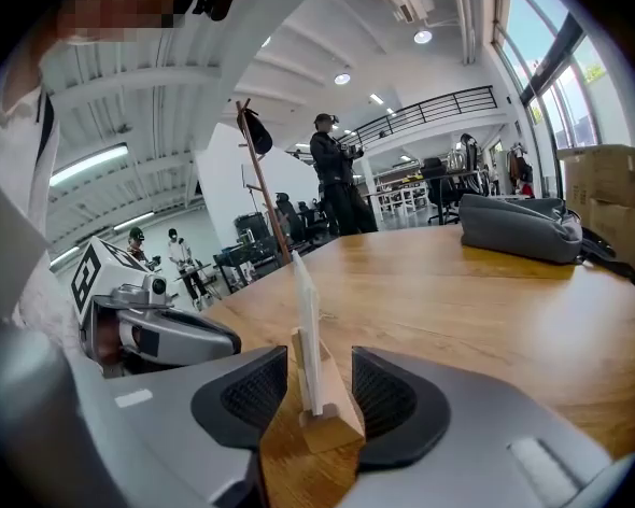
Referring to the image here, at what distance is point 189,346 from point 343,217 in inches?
61.59

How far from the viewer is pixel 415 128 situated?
4124 millimetres

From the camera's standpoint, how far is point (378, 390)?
0.069 metres

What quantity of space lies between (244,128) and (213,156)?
8.006 feet

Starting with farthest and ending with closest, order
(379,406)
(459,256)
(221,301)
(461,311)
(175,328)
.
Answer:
1. (221,301)
2. (459,256)
3. (461,311)
4. (175,328)
5. (379,406)

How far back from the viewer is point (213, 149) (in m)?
2.403

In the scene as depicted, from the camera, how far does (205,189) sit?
7.650 feet

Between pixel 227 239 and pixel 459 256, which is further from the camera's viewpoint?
pixel 227 239

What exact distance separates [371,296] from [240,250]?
1.389 meters

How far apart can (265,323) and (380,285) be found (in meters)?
0.243

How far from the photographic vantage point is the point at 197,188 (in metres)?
3.625

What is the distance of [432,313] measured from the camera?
194 mm

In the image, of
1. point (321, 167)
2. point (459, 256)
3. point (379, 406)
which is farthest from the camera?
point (321, 167)

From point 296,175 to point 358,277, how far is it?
15.347 feet

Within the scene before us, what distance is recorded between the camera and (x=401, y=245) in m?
0.500

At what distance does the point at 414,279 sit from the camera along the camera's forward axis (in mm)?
294

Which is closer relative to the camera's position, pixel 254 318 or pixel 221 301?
pixel 254 318

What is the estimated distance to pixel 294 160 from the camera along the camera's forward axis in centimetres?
441.3

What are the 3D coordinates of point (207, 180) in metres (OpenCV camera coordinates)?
(-1.857, -1.277, 2.341)

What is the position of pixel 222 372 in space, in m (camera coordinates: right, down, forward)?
(-0.045, 0.055, 0.058)

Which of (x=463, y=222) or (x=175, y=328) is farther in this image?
(x=463, y=222)

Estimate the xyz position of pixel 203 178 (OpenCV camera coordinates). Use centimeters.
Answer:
(-189.2, -130.2, 229.1)

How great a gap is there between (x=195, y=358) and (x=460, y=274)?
0.399 metres
